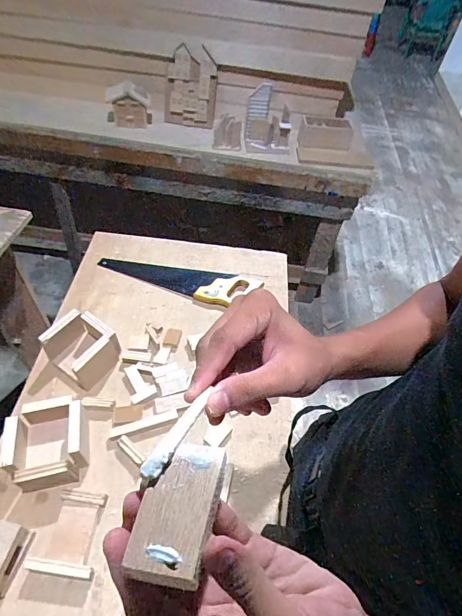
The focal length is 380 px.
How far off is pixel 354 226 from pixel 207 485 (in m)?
2.25

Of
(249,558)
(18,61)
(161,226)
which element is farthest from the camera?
(161,226)

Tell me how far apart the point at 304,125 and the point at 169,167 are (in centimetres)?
52.2

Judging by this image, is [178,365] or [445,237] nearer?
[178,365]

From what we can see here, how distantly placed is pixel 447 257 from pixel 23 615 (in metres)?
2.31

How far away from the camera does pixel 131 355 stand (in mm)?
767

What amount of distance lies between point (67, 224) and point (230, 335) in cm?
170.0

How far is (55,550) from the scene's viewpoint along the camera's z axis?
570 millimetres

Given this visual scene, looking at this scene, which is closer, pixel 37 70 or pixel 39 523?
pixel 39 523

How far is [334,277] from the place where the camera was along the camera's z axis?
6.385ft

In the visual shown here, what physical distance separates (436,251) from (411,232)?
188 millimetres

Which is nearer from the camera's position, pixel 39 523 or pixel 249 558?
pixel 249 558

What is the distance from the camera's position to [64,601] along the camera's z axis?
544 millimetres

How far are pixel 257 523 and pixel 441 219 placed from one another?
7.430 ft

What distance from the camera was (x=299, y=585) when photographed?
224 millimetres

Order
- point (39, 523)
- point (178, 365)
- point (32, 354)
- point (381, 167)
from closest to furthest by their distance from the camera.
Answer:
point (39, 523) → point (178, 365) → point (32, 354) → point (381, 167)

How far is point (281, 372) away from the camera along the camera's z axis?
10.11 inches

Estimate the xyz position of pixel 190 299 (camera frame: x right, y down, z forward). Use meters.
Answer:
(-0.098, -0.019, 0.900)

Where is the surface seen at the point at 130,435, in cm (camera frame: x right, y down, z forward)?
(-18.2, 23.1, 68.1)

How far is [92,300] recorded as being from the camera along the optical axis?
0.91 meters

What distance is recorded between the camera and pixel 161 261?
96.9 centimetres

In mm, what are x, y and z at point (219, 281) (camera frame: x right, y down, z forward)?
(-29, -63, 912)

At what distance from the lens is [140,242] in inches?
39.24
